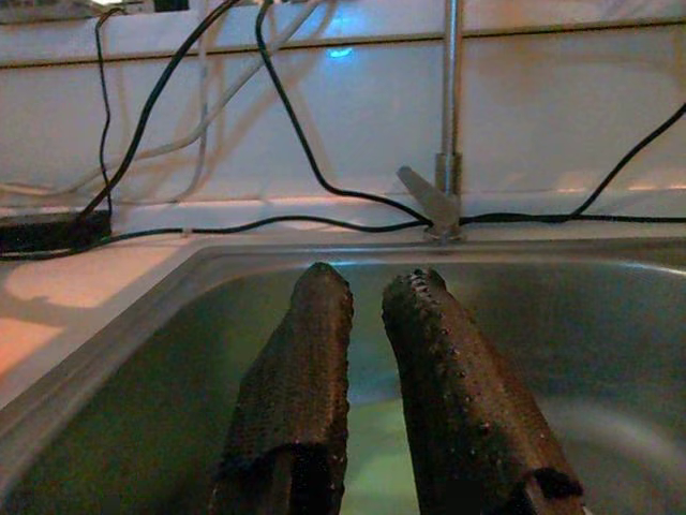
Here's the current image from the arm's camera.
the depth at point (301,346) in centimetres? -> 6.9
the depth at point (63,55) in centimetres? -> 44.6
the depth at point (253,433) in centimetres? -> 5.9
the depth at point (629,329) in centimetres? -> 38.1
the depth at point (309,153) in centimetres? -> 40.1
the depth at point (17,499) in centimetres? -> 18.8
